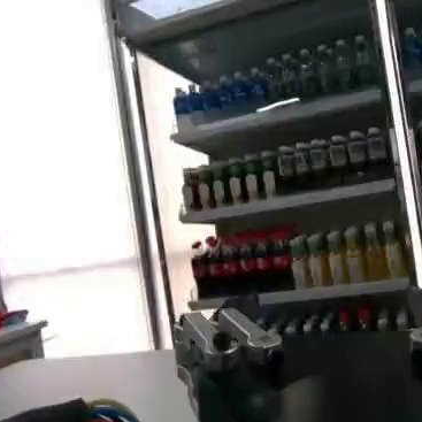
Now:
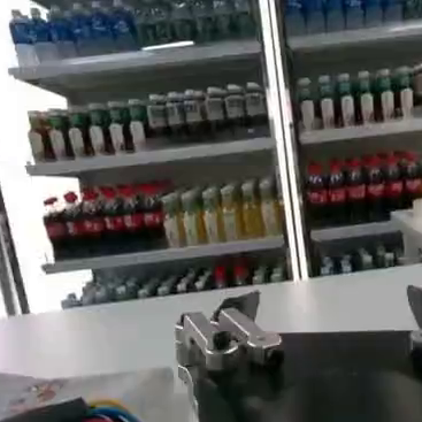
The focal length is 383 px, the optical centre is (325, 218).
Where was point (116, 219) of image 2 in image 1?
[250, 261]
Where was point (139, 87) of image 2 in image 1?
[269, 141]
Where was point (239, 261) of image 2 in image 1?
[364, 304]
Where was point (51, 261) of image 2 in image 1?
[195, 299]
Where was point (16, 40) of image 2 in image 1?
[177, 112]
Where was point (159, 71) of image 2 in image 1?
[287, 126]
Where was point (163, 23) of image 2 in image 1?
[292, 83]
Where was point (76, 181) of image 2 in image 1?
[217, 227]
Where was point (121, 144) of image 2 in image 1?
[255, 192]
